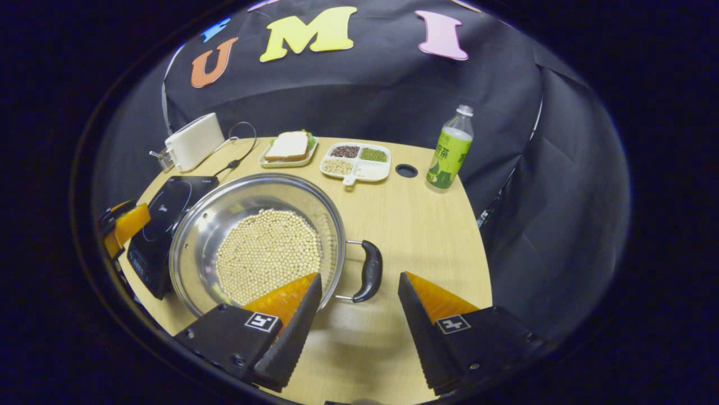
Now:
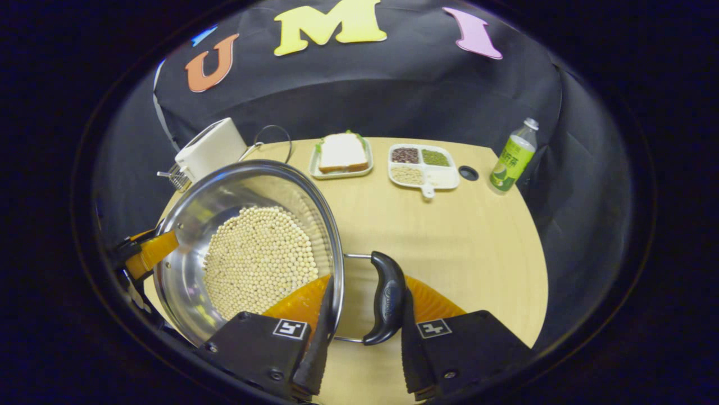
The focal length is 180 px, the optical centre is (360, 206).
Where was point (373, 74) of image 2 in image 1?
[336, 80]
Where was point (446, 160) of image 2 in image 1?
[385, 157]
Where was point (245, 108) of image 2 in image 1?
[230, 106]
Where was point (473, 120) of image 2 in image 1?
[434, 125]
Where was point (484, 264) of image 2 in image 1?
[393, 256]
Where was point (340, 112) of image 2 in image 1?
[305, 114]
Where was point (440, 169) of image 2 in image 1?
[374, 163]
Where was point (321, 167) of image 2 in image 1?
[266, 156]
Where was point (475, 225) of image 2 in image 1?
[393, 216]
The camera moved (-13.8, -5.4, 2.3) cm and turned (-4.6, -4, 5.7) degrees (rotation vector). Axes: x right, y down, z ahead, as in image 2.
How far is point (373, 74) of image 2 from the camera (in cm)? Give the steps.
In image 1: (336, 80)
Lens distortion: too large to triangulate
Depth ~ 40.9 cm
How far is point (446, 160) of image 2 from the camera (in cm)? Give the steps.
In image 1: (385, 157)
Lens distortion: too large to triangulate
Depth ~ 40.6 cm
